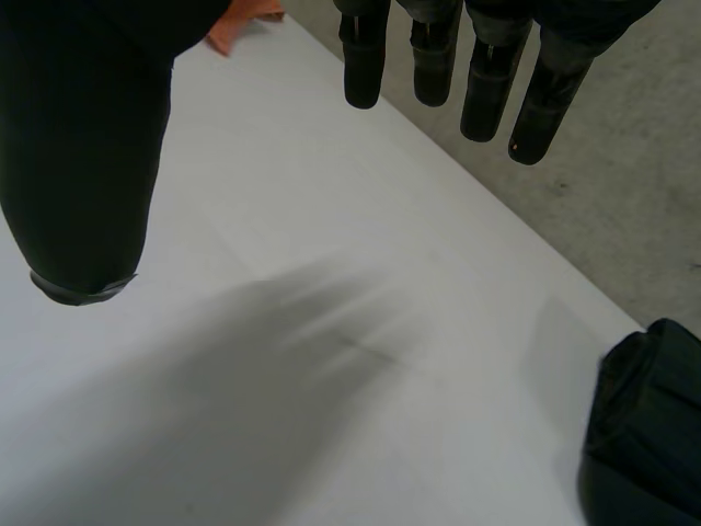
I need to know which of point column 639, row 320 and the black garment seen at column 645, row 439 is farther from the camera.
point column 639, row 320
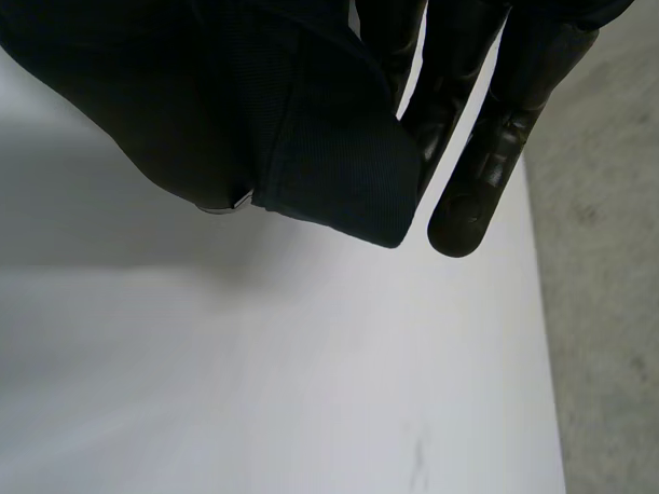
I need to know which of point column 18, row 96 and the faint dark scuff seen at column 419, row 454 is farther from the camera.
the faint dark scuff seen at column 419, row 454
